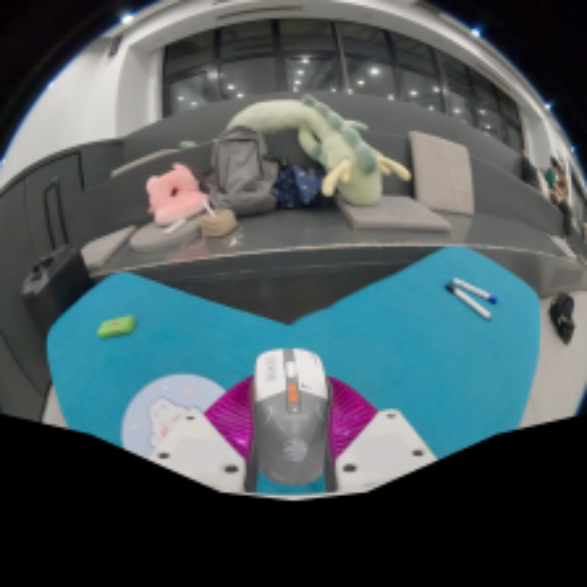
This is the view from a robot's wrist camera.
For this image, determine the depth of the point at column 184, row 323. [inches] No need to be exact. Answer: 17 inches.
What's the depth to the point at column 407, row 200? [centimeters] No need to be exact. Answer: 105 centimeters.
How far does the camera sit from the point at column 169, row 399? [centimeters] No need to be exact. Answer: 28 centimeters.
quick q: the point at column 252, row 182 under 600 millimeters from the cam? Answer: No.
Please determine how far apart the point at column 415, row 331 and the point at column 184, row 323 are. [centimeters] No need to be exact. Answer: 45 centimeters.
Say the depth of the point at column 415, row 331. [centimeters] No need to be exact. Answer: 37 centimeters.
